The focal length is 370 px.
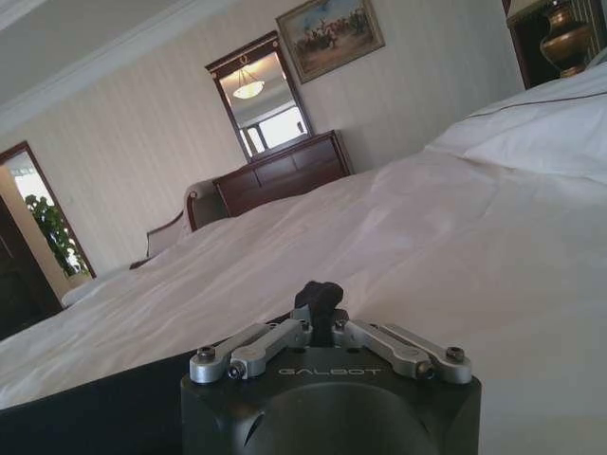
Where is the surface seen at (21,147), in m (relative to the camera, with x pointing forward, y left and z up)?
(4.142, 3.121, 0.942)

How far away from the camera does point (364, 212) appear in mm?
720

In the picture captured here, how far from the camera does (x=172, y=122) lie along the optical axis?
375.5 cm

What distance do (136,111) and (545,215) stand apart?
161.35 inches

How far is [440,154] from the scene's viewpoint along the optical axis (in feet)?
3.731

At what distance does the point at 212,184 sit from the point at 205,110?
869 millimetres

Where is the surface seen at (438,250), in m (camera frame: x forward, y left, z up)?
(0.380, -0.143, -0.020)

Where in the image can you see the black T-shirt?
(96, 412)

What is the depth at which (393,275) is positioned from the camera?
37.5 centimetres

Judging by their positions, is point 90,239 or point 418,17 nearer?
point 418,17

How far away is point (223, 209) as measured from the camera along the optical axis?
11.658 ft

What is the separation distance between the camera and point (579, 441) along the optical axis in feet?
0.546

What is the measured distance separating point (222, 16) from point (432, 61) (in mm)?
1944

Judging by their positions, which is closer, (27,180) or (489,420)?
(489,420)

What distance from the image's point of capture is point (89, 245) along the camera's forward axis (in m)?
4.317

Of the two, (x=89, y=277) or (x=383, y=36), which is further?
(x=89, y=277)

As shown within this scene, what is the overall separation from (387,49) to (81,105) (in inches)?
124.17

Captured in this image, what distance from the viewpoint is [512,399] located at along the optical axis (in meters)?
0.197
